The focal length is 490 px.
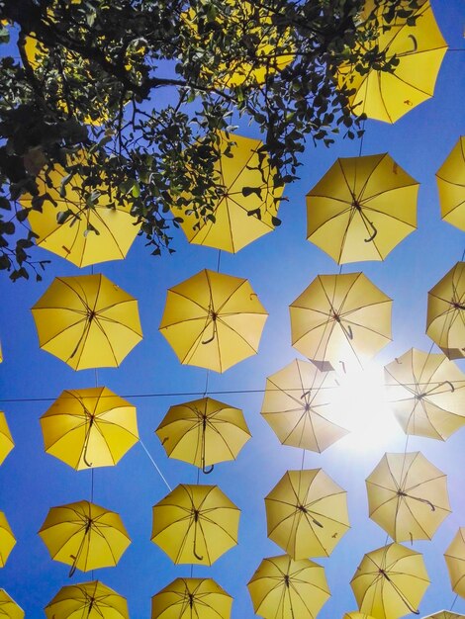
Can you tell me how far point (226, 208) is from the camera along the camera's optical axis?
600 centimetres

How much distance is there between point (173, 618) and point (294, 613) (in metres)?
2.03

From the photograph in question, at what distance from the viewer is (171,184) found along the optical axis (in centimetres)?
448

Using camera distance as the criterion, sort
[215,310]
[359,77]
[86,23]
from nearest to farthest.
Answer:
[86,23] → [359,77] → [215,310]

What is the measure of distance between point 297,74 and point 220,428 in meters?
4.99

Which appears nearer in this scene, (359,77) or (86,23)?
(86,23)

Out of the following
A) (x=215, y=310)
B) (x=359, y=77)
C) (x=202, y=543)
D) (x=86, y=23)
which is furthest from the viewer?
(x=202, y=543)

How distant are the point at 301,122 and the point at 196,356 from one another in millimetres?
3624

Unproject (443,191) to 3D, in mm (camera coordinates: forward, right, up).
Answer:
(5598, 2409, 1349)

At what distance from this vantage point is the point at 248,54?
412 cm

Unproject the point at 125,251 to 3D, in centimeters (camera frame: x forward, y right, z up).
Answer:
(596, -130, 70)

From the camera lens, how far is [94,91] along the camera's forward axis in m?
4.38

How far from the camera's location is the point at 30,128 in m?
2.76

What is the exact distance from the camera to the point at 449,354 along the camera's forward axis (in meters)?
6.32

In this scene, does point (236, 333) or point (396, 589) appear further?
point (396, 589)

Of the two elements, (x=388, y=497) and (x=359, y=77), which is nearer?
(x=359, y=77)

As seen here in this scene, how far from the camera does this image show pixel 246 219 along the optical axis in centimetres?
600

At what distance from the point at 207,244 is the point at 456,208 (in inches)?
115

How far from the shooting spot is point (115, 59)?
3.90 meters

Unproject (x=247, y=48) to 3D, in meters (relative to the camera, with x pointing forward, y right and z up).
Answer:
(4.11, 0.13, 2.18)

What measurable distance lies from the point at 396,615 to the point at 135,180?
325 inches

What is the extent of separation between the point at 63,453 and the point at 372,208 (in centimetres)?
549

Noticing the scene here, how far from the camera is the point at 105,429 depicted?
23.7 ft
